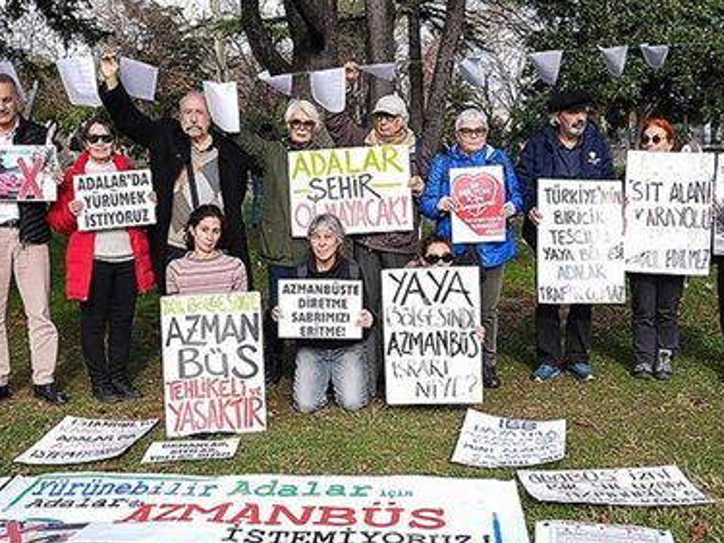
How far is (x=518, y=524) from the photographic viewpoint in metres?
4.22

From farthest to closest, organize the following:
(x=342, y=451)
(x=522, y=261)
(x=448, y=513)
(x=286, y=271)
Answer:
(x=522, y=261) → (x=286, y=271) → (x=342, y=451) → (x=448, y=513)

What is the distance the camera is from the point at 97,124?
6085 millimetres

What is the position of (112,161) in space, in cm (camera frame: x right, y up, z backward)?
(-155, 69, -613)

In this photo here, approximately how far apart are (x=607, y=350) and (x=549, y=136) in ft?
6.26

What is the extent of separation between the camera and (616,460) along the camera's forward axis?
201 inches

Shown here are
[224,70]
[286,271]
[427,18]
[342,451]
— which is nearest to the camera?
[342,451]

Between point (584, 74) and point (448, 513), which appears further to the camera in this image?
point (584, 74)

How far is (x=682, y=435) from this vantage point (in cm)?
547

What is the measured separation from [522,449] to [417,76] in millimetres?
16158

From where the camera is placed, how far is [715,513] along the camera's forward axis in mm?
4352

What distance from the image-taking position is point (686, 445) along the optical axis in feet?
17.4

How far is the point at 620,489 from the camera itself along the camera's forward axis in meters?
4.60

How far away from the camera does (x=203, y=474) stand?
16.0ft

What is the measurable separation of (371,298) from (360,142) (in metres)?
1.03

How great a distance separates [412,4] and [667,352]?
14893 mm

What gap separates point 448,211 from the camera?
628cm

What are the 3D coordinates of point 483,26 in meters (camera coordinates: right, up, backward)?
(3.08, 6.21, -25.01)

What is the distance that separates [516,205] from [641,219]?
0.87 m

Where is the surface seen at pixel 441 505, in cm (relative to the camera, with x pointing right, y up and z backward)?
(35, -104, -444)

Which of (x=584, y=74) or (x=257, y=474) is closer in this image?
(x=257, y=474)

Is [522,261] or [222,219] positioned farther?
[522,261]

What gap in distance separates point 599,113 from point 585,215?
22.4m
